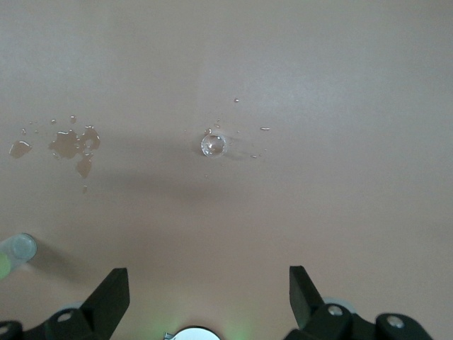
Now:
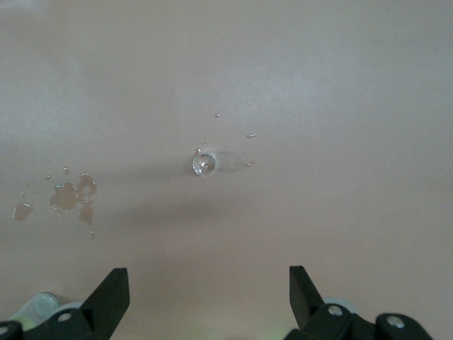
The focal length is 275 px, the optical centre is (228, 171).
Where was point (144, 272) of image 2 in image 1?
[127, 237]
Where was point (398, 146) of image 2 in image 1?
[404, 173]
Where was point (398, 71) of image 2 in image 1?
[424, 100]
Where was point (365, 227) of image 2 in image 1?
[352, 244]
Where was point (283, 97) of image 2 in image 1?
[306, 98]
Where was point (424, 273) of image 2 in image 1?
[395, 299]
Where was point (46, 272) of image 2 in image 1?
[31, 214]
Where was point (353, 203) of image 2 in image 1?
[346, 218]
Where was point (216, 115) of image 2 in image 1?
[236, 100]
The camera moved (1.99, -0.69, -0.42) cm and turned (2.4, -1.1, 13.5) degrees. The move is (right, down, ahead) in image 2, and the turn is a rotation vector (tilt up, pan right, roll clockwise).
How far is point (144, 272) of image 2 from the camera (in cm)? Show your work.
In image 1: (127, 237)
Lens distortion: small
Corrected for the turn = (127, 237) rotated by (-2.4, 1.1, -13.5) degrees = (151, 270)
Disparity in x = 151 - 144 = 7 px, too small to triangulate
Estimated depth ≈ 67.6 cm
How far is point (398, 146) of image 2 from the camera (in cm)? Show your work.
In image 1: (404, 173)
Lens distortion: small
Corrected for the turn = (404, 173) rotated by (-2.4, 1.1, -13.5) degrees = (408, 142)
Disparity in x = 408 - 398 = 10 px
Pixels from centre = 408 - 228 = 180 px
Depth = (focal length · move right - pixels from centre · move ahead) / disparity = (275 · 1.99 - 180 · (-0.42)) / 10 = (547.25 - (-75.6)) / 10 = 622.85 / 10 = 62.3 cm
